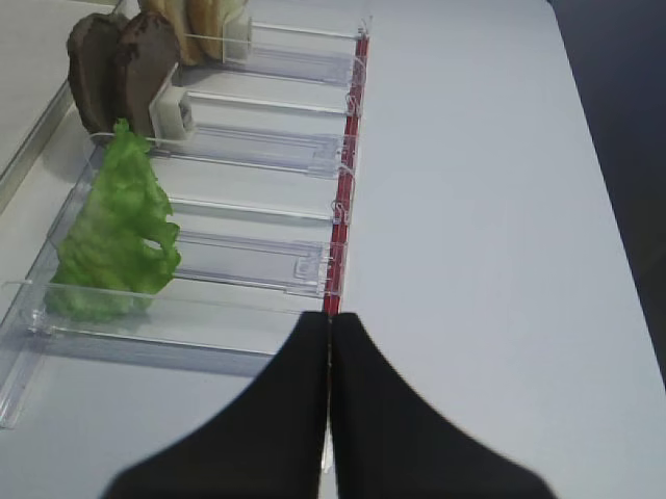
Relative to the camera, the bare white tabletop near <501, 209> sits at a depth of 0.43 m.
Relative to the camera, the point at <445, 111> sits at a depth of 0.50 m.
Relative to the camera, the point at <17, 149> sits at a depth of 0.42 m.
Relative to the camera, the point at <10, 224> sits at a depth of 0.39 m.
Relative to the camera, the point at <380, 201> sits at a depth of 0.42 m.
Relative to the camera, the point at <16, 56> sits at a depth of 0.49 m.
